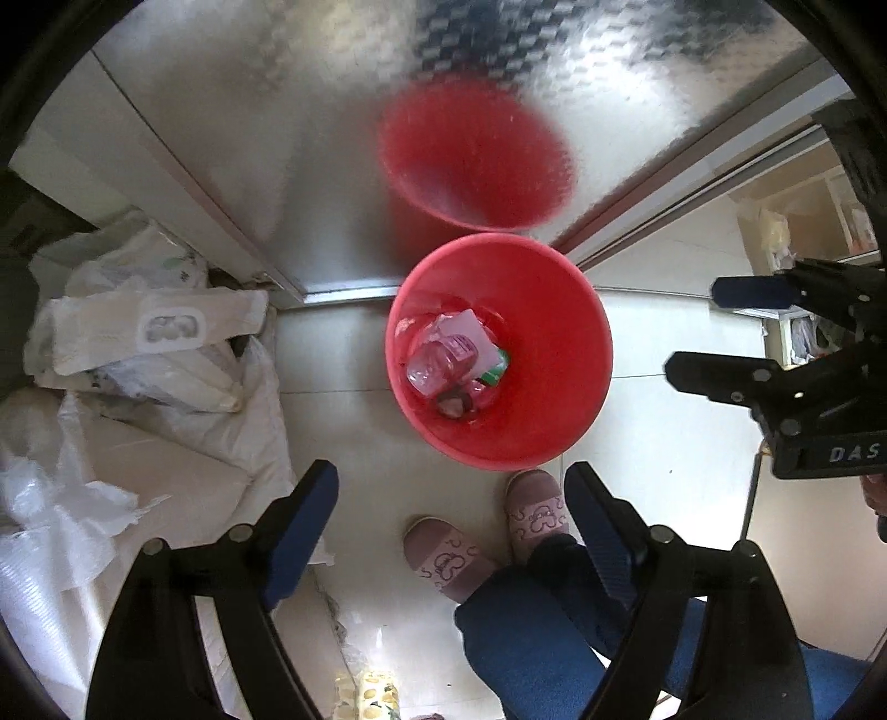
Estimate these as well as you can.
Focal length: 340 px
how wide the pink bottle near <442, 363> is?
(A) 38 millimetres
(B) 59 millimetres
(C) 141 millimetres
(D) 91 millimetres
(B)

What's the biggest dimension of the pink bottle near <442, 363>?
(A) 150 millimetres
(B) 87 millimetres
(B)

